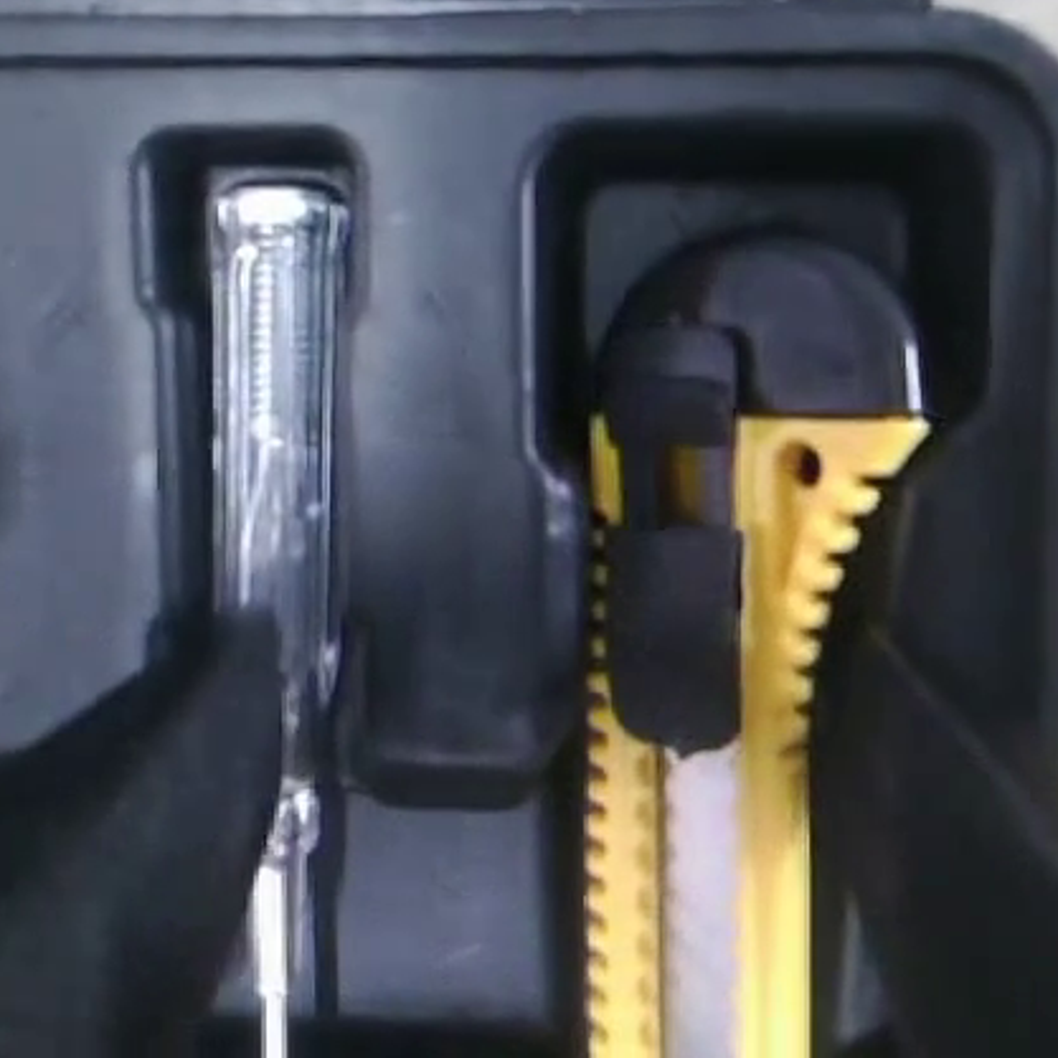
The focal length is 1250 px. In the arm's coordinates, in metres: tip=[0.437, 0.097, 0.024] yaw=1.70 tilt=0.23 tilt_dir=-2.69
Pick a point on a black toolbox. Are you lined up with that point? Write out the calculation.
Black toolbox: pixel (574, 57)
Going straight down, the gripper lands at: (560, 716)
Error right in the picture ~ -0.001 m
Error up in the picture ~ 0.066 m
Picture right, in the arm's axes = (cos(yaw), sin(yaw)) = (cos(1.70), sin(1.70)) = (-0.129, 0.992)
Picture up, in the arm's axes = (-sin(yaw), cos(yaw)) = (-0.992, -0.129)
Move = error right * picture right + error up * picture up = -0.001 * (-0.129, 0.992) + 0.066 * (-0.992, -0.129) = (-0.065, -0.010) m
Target = tip + move = (0.437, 0.097) + (-0.065, -0.010) = (0.372, 0.087) m
Length of the move = sqrt((-0.065)**2 + (-0.010)**2) = 0.066 m
Lined up (within 0.02 m)? 0.066 >= 0.02, so no
